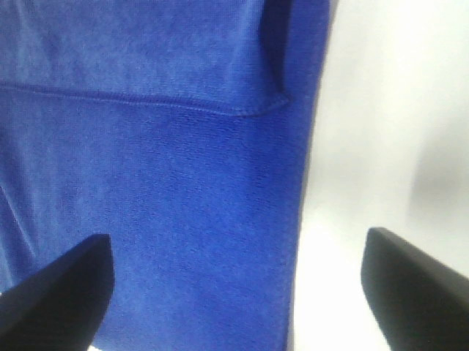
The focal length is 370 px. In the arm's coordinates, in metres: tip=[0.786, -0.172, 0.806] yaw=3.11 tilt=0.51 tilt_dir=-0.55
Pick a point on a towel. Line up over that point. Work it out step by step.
Towel: pixel (146, 183)
Where the gripper would land: (285, 216)
Gap right in the picture ≈ -0.079 m
Gap up in the picture ≈ 0.009 m
Picture right, in the arm's axes = (cos(yaw), sin(yaw)) = (cos(3.11), sin(3.11)) = (-1.000, 0.032)
Picture up, in the arm's axes = (-sin(yaw), cos(yaw)) = (-0.032, -1.000)
Move = gap right × picture right + gap up × picture up = -0.079 × (-1.000, 0.032) + 0.009 × (-0.032, -1.000) = (0.079, -0.012) m
New position = tip + move = (0.786, -0.172) + (0.079, -0.012) = (0.865, -0.184) m
Length of the move = √(0.079² + (-0.012)²) = 0.080 m
Lined up before the move (within 0.02 m)? 0.080 ≥ 0.02, so no
